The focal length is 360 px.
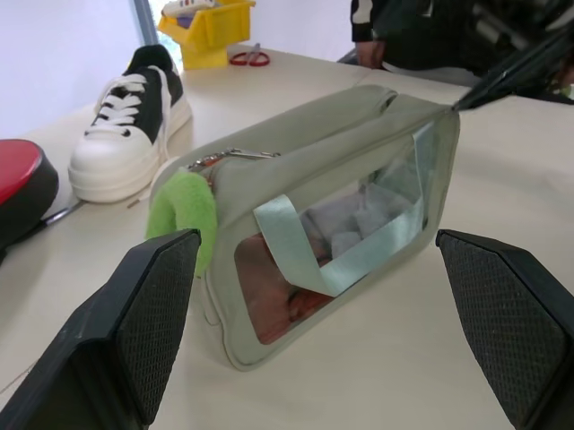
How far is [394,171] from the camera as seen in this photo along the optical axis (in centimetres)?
27.2

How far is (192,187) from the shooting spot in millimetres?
180

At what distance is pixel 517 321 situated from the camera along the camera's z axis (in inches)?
2.68

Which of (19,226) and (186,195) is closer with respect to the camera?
(186,195)

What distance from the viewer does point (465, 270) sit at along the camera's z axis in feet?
0.288

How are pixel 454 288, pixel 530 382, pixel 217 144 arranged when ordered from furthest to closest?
pixel 217 144
pixel 454 288
pixel 530 382

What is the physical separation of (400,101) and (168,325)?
243mm

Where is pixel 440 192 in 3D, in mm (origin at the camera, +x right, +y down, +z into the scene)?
(135, -24, 309)

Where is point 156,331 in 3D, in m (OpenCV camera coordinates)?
(-0.026, 0.023, 0.071)

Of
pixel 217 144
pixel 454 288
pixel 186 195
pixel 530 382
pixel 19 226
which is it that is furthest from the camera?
pixel 19 226

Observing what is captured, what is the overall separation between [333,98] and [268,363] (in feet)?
0.685

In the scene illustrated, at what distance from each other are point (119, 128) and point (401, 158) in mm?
324

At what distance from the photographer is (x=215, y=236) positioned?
0.181 meters

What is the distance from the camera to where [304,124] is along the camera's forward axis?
0.251 meters

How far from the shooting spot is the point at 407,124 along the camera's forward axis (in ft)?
0.793

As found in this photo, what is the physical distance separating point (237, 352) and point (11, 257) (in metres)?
0.282

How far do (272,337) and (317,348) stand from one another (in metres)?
0.039

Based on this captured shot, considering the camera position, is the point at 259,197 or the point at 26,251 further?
the point at 26,251

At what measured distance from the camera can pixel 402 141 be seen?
243 mm

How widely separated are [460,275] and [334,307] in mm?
214

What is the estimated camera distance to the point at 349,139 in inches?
8.77

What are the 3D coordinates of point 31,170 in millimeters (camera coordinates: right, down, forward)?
(-256, -49, 349)

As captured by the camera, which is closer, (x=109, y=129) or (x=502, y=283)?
(x=502, y=283)
